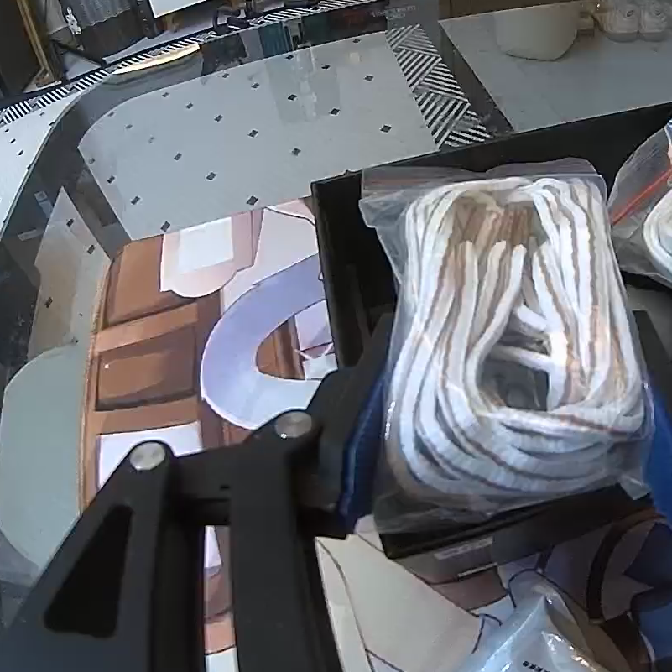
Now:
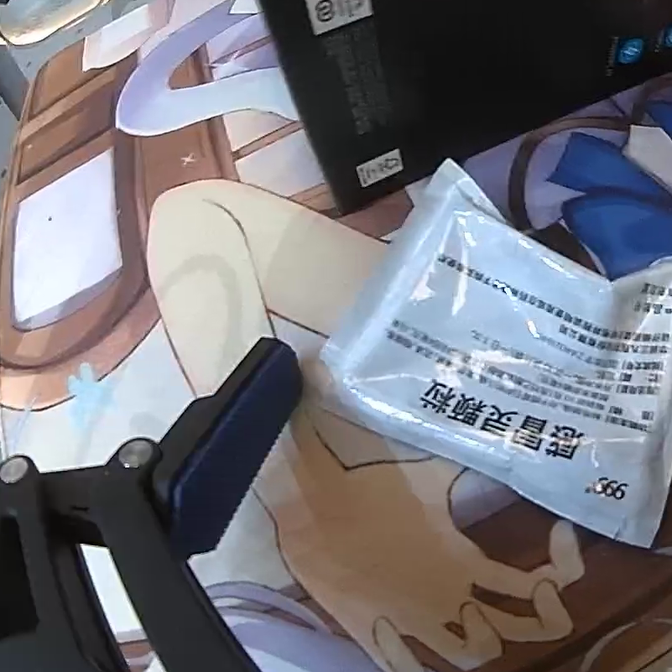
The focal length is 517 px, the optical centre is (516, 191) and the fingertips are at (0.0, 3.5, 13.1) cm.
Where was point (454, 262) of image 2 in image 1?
[534, 666]
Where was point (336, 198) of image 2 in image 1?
[432, 567]
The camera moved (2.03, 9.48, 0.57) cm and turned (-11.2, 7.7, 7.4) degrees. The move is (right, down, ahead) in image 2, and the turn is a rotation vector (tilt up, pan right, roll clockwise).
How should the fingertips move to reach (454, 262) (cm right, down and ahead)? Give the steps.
In image 1: (534, 666)
Lens distortion: too large to triangulate
Depth ≈ 11.6 cm
Right of the camera = (x − centre x) × depth ÷ focal length = (454 − 516) × 11.6 ÷ 517 = -1.4 cm
Down from the camera = (y − centre y) × depth ÷ focal length = (262 − 191) × 11.6 ÷ 517 = 1.6 cm
Offset = (right, down, depth) − fingertips = (-1.4, 1.6, 11.6) − (0.0, 3.5, 13.1) = (-1.4, -1.9, -1.5) cm
Between the fingers? no
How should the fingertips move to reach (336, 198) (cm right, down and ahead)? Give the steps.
In image 1: (432, 567)
Lens distortion: too large to triangulate
Depth ≈ 13.6 cm
Right of the camera ≈ -5.0 cm
Down from the camera ≈ 0.2 cm
Offset = (right, down, depth) − fingertips = (-5.0, 0.2, 13.6) − (0.0, 3.5, 13.1) = (-5.0, -3.3, 0.5) cm
Between the fingers? no
